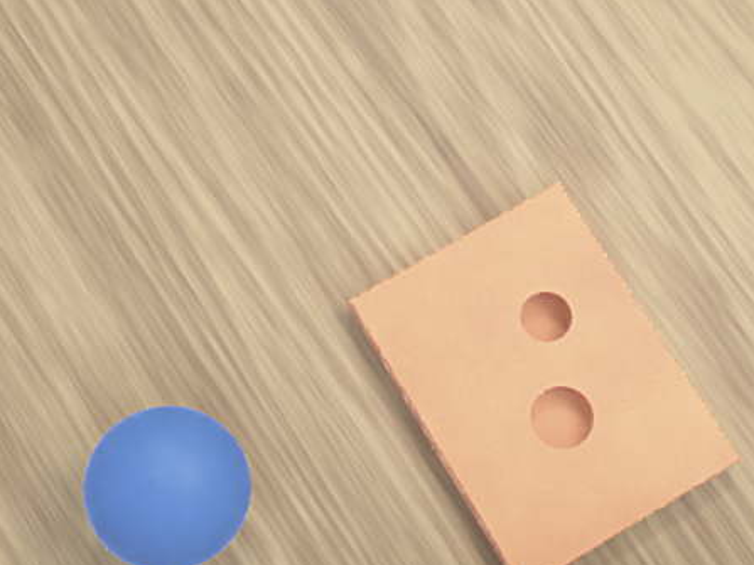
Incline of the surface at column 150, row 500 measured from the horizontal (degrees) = 10
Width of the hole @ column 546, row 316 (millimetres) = 14
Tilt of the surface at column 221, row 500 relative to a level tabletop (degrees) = 51
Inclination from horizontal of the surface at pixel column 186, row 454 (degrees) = 30
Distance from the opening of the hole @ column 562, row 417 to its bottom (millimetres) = 6
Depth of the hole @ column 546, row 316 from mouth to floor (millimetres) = 7
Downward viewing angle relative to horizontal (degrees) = 74
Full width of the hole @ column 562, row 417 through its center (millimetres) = 16
